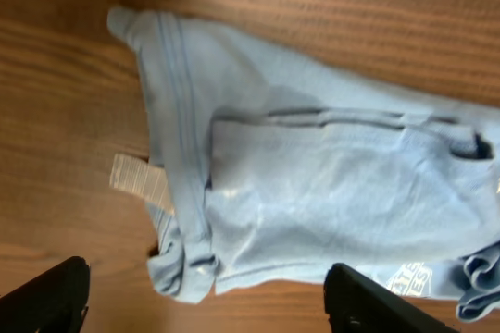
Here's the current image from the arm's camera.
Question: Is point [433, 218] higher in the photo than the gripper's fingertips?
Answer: Yes.

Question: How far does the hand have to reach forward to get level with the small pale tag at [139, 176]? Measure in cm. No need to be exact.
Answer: 10 centimetres along the approach axis.

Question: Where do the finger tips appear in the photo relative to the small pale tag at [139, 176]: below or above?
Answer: In the photo, the finger tips are below the small pale tag at [139, 176].

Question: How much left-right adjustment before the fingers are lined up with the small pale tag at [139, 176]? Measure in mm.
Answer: I'd say 45 millimetres left.

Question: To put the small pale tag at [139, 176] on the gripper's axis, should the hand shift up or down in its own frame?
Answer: Shift down.

